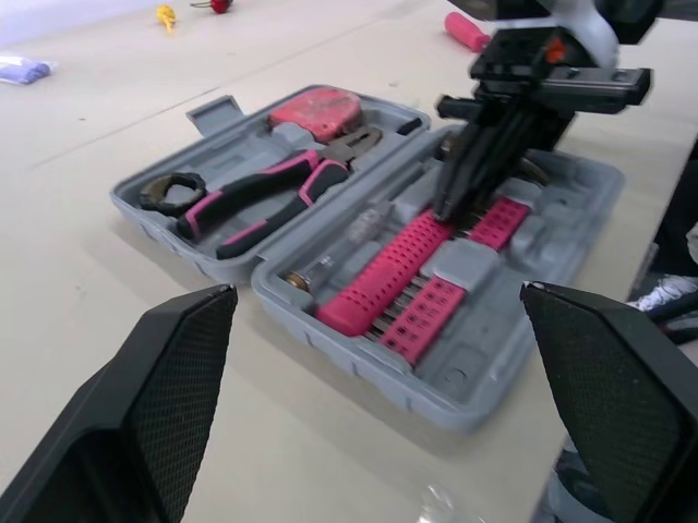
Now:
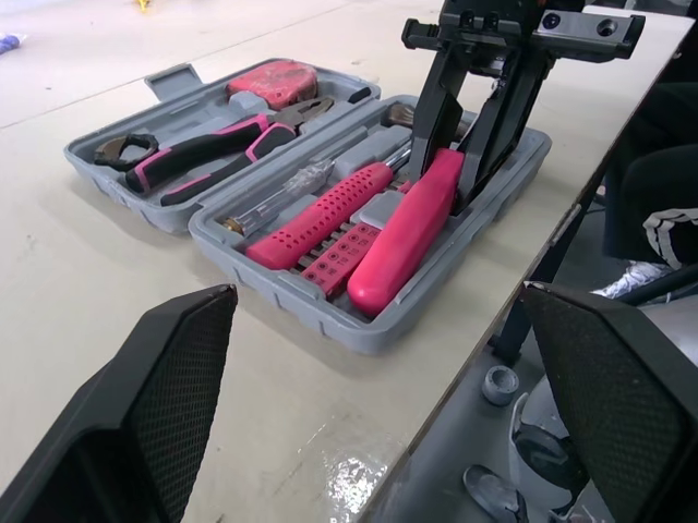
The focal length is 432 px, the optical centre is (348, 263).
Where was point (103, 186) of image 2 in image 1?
[152, 233]
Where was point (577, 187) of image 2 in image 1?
[651, 225]
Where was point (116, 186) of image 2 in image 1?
[167, 235]
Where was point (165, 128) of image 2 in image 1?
[207, 163]
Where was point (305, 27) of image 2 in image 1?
[336, 46]
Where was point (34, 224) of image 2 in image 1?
[83, 276]
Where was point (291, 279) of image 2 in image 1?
[373, 349]
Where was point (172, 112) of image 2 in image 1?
[215, 147]
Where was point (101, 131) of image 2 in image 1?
[146, 170]
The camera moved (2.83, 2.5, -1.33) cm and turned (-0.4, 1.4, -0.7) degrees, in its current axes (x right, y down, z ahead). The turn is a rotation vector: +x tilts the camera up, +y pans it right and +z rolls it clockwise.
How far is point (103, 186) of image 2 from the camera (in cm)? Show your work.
Match in image 1: (152, 233)
Lens distortion: small
Corrected for the turn = (152, 233) rotated by (0.4, -1.4, 0.7) degrees = (139, 227)
Parallax in y = 227 − 186 = 41 px
Pixels from centre = 227 − 263 = -36 px
Depth = (focal length × move down − pixels from centre × move ahead) / parallax = (432 × 2.5 − (-36) × (-1.33)) / 41 = (1080 − 47.88) / 41 = 1032.12 / 41 = 25.2 cm
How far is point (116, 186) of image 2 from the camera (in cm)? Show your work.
Match in image 1: (167, 235)
Lens distortion: small
Corrected for the turn = (167, 235) rotated by (0.4, -1.4, 0.7) degrees = (155, 229)
Parallax in y = 229 − 186 = 43 px
Pixels from centre = 229 − 263 = -34 px
Depth = (focal length × move down − pixels from centre × move ahead) / parallax = (432 × 2.5 − (-34) × (-1.33)) / 43 = (1080 − 45.22) / 43 = 1034.78 / 43 = 24.1 cm
